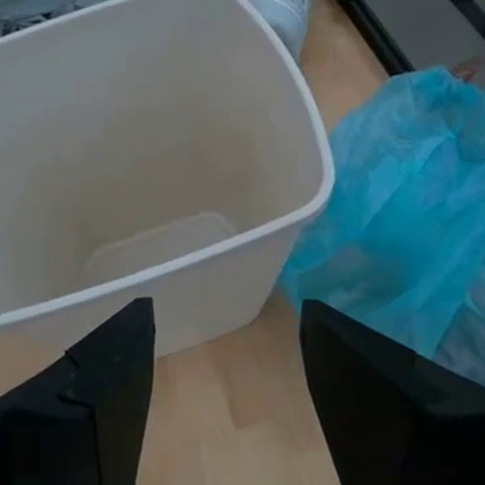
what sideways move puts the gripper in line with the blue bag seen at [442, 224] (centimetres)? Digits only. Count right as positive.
17.4
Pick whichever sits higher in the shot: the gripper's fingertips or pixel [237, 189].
pixel [237, 189]
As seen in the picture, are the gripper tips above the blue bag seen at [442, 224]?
no
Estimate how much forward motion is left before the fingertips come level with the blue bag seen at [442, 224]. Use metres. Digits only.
0.198
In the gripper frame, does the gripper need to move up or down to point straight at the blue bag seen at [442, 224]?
down
